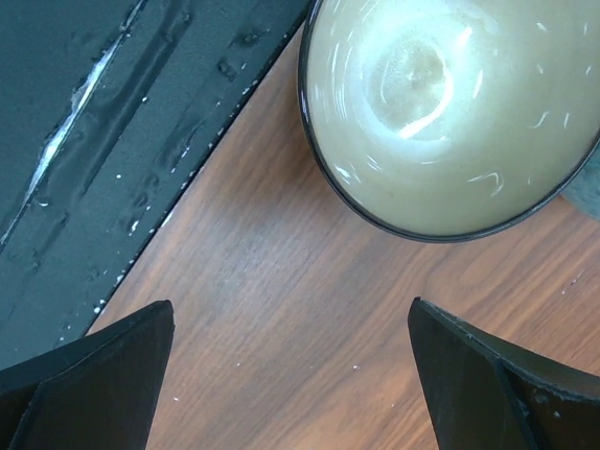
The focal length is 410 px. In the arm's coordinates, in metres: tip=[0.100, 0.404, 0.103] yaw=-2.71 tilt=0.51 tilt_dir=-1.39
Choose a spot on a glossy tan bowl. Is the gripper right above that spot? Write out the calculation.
Glossy tan bowl: at (453, 116)
Where the gripper would land: (269, 228)
Error right in the image ≈ 0.092 m
Error up in the image ≈ 0.062 m
Image right, in the arm's axes = (cos(yaw), sin(yaw)) = (cos(-2.71), sin(-2.71)) = (-0.908, -0.418)
Image up, in the arm's axes = (-sin(yaw), cos(yaw)) = (0.418, -0.908)
Move = error right * image right + error up * image up = 0.092 * (-0.908, -0.418) + 0.062 * (0.418, -0.908) = (-0.058, -0.095) m
Target = tip + move = (0.100, 0.404) + (-0.058, -0.095) = (0.042, 0.309) m
Length of the move = sqrt((-0.058)^2 + (-0.095)^2) = 0.111 m
Lined up (within 0.02 m)? 0.111 >= 0.02, so no
